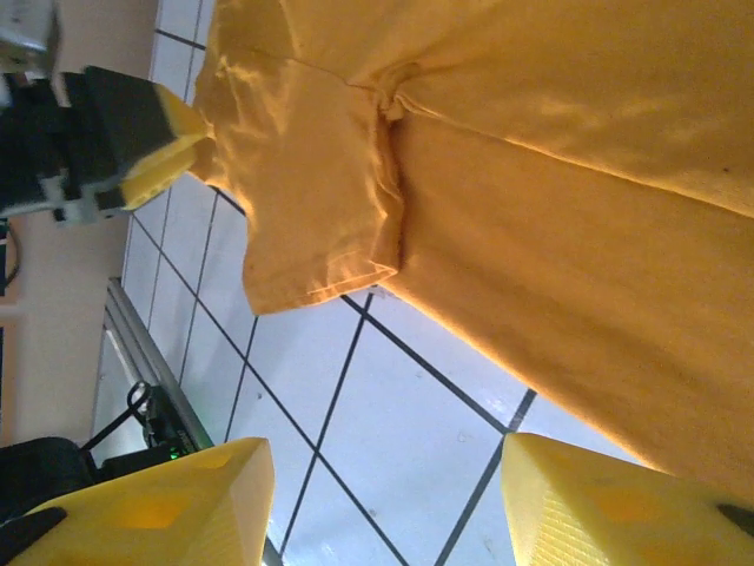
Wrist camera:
[request] Move the jaws to point at the cloth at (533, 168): how far each way? Use metres. Number only. Use signs: + is right and down.
[reply] (0.058, -0.034)
[request] Along the approach vector, what's the offset from the TCP to the cloth? Use metres. Number only.
[reply] 0.113
